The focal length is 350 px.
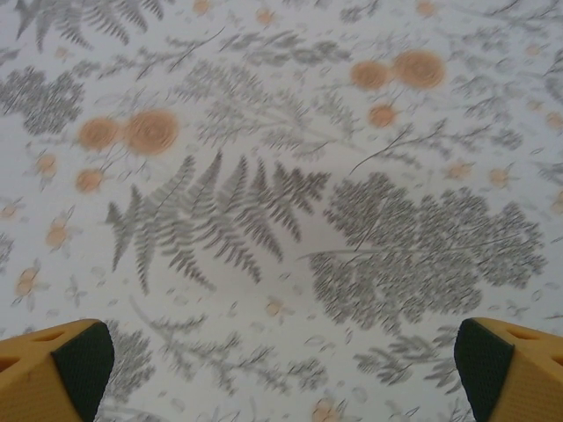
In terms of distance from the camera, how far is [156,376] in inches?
8.11

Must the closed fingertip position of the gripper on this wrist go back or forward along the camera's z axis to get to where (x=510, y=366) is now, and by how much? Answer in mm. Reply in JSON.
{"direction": "back", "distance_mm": 20}

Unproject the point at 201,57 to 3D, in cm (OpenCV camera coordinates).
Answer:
(-6.7, -12.6, 28.5)

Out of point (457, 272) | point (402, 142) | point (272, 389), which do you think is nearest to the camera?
point (272, 389)

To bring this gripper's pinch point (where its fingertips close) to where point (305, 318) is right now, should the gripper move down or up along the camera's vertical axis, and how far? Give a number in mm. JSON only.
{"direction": "down", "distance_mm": 33}

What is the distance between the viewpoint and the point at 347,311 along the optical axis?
0.22 metres

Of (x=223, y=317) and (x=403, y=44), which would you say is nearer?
(x=223, y=317)

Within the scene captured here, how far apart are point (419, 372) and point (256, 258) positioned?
120mm

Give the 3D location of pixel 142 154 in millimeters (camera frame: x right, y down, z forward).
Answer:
(-103, -42, 256)

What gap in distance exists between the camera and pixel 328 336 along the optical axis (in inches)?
8.33

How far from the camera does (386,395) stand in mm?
200

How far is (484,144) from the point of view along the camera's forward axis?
0.832 ft

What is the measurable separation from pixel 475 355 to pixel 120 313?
0.666ft

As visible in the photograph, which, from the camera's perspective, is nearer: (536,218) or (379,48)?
(536,218)

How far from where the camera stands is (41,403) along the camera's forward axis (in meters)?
0.07

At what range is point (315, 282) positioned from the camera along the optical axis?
22.2 cm

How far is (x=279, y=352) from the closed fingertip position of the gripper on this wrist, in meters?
0.13

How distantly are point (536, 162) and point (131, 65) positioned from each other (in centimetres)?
32.1

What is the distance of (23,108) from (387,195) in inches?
11.38

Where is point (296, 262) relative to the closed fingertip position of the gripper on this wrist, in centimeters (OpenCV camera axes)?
(0.8, 0.0, 13.4)

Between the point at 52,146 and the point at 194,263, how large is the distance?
147 mm

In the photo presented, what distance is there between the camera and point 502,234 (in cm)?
23.1

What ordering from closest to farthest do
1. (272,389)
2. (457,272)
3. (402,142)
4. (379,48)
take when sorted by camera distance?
(272,389) < (457,272) < (402,142) < (379,48)

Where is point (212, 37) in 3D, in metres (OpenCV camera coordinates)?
(-0.059, -0.147, 0.292)

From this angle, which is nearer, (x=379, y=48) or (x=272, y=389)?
(x=272, y=389)

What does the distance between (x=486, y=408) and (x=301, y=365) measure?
138 millimetres

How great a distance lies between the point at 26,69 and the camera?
0.934 ft
